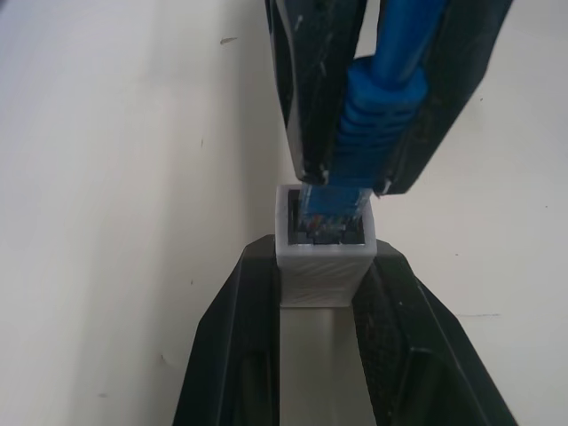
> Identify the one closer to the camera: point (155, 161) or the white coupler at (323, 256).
The white coupler at (323, 256).
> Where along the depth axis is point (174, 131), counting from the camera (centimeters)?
~12.3 centimeters.
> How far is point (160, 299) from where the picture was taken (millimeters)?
~100 millimeters.
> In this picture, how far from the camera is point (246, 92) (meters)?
~0.127 meters.
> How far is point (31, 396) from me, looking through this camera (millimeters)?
~92 millimeters.
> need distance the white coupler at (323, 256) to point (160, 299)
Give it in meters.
~0.054 meters.
